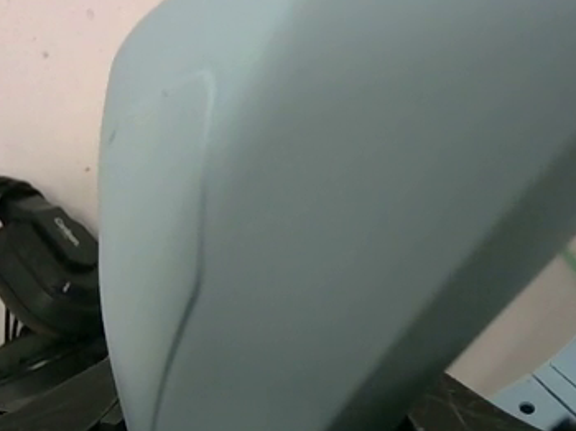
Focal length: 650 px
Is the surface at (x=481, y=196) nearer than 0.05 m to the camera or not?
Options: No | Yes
No
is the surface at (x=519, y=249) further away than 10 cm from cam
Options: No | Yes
No
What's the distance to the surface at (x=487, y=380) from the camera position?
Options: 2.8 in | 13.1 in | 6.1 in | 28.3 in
13.1 in
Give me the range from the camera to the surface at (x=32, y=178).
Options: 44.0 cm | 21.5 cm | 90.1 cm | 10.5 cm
44.0 cm
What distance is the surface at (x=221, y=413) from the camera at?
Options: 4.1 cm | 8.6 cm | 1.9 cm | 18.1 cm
8.6 cm
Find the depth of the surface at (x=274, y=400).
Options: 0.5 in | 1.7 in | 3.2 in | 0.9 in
3.2 in
